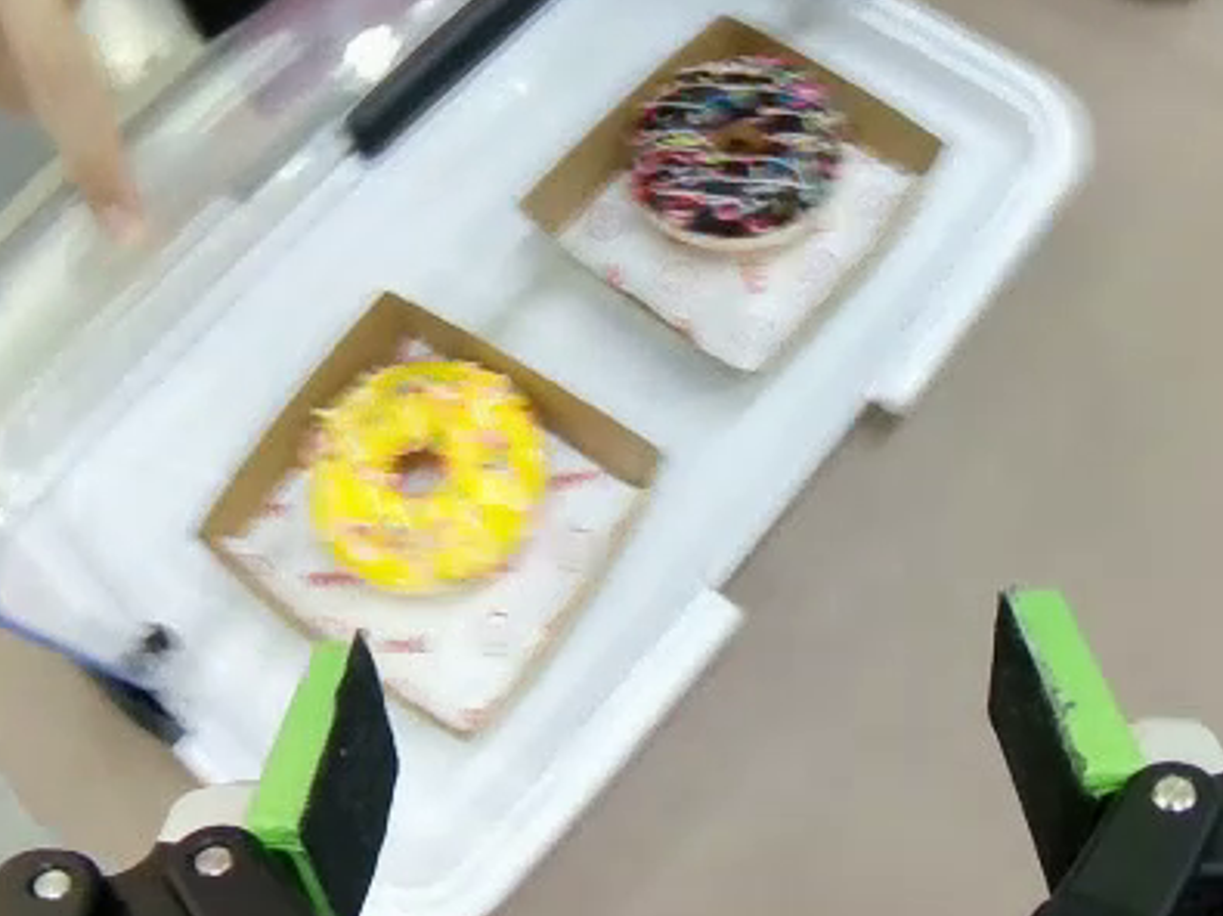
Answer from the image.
The true width of the yellow donut located at 431,450 is 9.2 cm.
To grasp the sprinkled donut located at 735,150, the gripper must open about 8.8 cm.
Seen from the camera, the yellow donut located at 431,450 lies at a depth of 42.8 cm.
